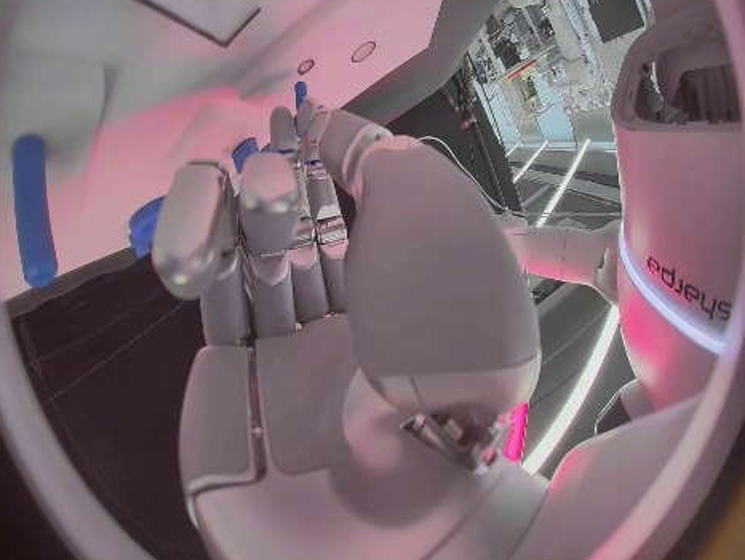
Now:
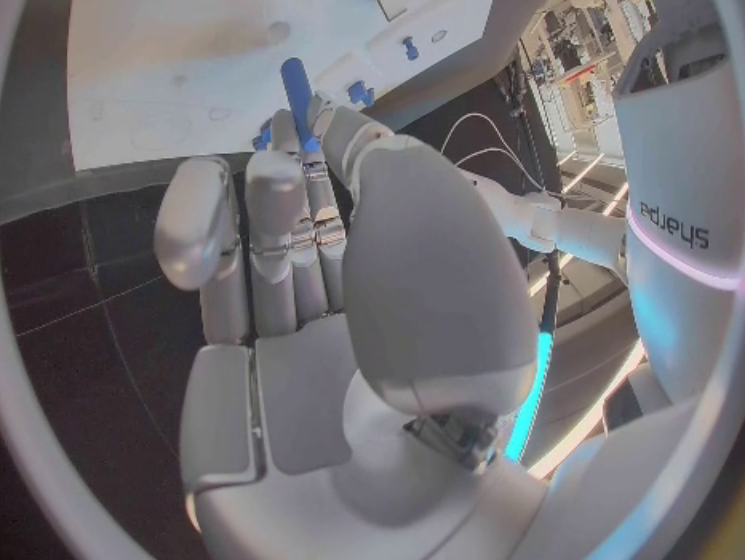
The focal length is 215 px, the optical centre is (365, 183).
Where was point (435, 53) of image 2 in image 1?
[366, 77]
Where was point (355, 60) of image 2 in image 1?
[226, 115]
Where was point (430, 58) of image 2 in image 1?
[360, 84]
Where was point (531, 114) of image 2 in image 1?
[481, 120]
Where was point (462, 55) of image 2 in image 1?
[405, 72]
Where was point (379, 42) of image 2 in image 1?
[258, 80]
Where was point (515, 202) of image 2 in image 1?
hidden
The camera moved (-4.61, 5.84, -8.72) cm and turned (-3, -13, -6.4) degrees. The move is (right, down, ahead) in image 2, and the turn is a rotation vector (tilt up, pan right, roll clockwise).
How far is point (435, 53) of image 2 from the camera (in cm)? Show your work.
In image 1: (366, 77)
Lens distortion: too large to triangulate
Estimated depth ≈ 29.0 cm
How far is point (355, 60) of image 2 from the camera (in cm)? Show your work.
In image 1: (226, 115)
Lens distortion: too large to triangulate
Estimated depth ≈ 22.4 cm
